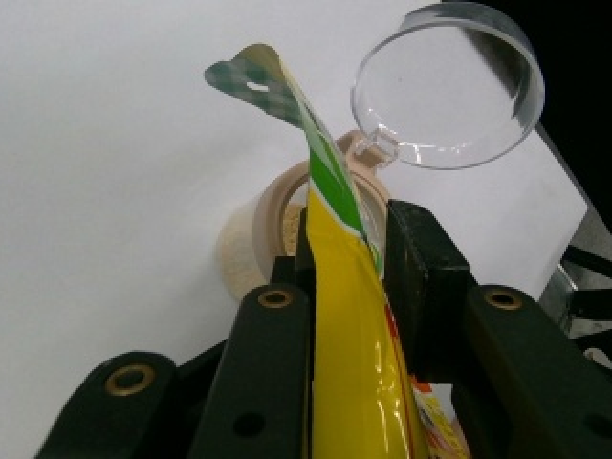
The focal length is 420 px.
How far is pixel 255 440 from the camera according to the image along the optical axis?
48 mm

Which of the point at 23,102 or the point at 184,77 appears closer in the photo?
the point at 23,102

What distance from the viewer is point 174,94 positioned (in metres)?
0.279

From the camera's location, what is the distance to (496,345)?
62 mm

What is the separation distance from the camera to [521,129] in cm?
17.8

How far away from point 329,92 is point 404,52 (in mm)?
163

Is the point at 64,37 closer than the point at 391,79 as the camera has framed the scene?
No

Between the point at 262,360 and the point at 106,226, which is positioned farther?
the point at 106,226

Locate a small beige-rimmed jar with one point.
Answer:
[251,245]

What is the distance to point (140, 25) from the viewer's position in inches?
10.90

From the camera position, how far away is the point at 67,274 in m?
0.234

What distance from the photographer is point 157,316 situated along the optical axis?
0.250 m

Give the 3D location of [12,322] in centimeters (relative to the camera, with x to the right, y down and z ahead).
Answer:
(-15.3, 4.8, 22.0)

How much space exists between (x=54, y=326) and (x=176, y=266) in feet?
0.232

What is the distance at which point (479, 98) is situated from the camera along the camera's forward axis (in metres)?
0.183

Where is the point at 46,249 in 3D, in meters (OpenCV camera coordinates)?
(-0.142, 0.011, 0.232)

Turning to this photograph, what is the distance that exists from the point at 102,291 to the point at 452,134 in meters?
0.208

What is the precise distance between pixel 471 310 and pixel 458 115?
0.478 ft
